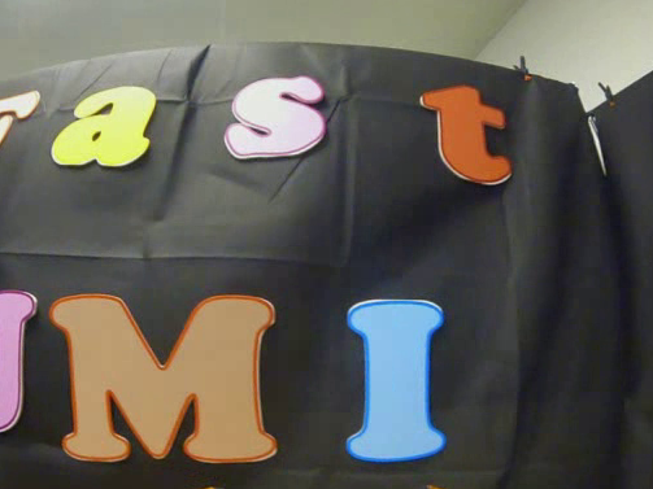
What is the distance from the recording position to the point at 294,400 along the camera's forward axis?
0.583m

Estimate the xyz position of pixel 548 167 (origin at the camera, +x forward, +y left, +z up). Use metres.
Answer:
(0.801, -0.453, 0.204)

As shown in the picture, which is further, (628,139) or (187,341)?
(628,139)

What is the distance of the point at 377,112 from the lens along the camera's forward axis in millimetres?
824

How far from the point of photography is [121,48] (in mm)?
1941

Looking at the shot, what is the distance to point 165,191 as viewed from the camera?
73.1 centimetres

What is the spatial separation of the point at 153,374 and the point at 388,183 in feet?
1.718

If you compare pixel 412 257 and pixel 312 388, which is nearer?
pixel 312 388

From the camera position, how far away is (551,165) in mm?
806

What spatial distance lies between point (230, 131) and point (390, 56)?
44.7 cm

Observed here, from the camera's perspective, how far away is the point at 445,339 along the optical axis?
64.3 centimetres

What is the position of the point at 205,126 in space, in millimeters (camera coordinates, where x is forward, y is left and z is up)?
(807, 233, 277)

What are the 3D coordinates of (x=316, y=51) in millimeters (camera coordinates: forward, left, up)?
(937, 21, 535)

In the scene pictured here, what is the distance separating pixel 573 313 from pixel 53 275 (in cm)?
92.5

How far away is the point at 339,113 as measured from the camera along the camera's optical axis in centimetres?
81.5

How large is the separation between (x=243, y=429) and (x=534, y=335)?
507mm

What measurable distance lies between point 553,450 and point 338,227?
56.7 cm

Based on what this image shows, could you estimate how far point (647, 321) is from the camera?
655 mm

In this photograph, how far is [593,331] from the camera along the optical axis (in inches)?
26.22

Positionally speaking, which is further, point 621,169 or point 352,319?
point 621,169

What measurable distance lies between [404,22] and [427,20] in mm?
126
